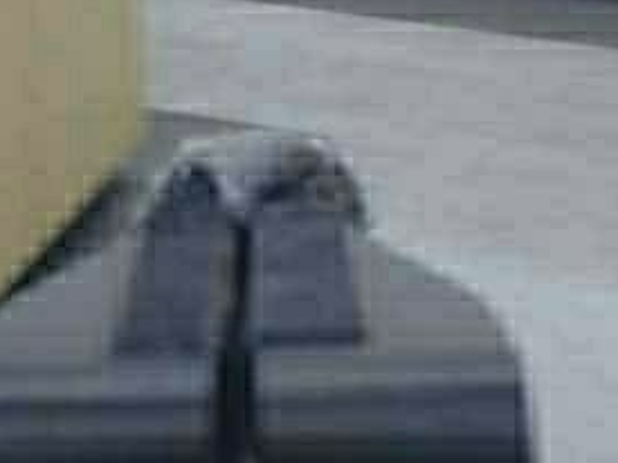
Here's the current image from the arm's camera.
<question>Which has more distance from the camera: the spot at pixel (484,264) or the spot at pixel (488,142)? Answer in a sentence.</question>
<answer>I think the spot at pixel (488,142).</answer>
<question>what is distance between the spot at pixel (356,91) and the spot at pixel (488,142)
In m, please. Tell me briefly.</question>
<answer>Looks like 0.32m.</answer>
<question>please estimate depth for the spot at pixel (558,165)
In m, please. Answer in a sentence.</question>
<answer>It's 2.69m away.</answer>
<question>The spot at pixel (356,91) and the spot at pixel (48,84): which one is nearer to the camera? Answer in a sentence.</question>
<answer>It's the spot at pixel (48,84).</answer>
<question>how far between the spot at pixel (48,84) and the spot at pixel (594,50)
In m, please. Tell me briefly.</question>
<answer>approx 1.39m</answer>
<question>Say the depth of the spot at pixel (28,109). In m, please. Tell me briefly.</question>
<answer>Roughly 2.15m.</answer>
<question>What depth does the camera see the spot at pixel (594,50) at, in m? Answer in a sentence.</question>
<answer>I'd estimate 3.12m.</answer>
